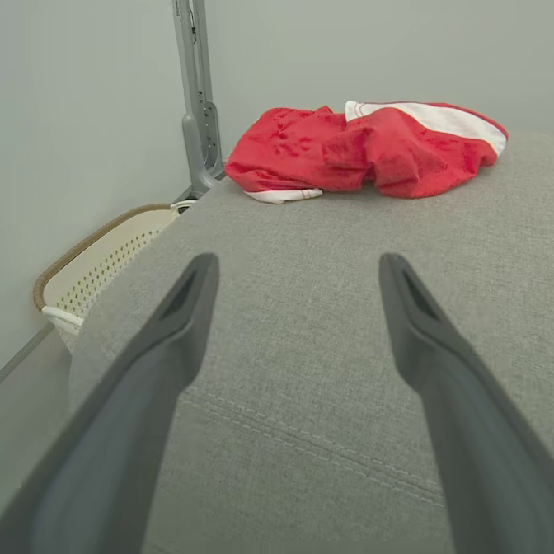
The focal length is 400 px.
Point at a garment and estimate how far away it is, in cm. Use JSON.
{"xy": [415, 147], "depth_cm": 33.6}
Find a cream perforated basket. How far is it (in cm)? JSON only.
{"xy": [67, 288], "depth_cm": 60.5}
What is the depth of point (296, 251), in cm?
30.2
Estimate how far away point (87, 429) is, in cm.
6.1
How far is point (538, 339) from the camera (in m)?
0.235
